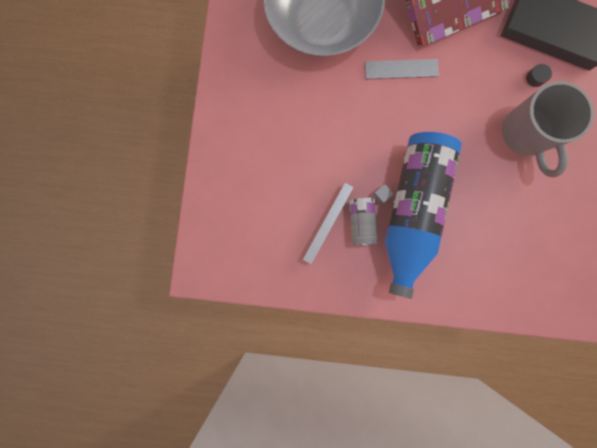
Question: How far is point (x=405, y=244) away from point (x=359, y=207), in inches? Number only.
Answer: 3.0

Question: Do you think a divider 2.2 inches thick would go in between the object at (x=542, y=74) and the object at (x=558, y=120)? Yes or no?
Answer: no

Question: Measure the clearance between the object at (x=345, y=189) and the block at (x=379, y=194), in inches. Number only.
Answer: 1.2

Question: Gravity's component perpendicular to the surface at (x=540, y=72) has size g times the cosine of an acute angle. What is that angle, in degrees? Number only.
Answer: 0

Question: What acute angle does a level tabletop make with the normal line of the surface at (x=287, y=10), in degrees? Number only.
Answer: 57

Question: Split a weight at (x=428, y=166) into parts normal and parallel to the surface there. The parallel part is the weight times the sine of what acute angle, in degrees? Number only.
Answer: 17

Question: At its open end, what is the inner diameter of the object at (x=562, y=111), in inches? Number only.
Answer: 2.8

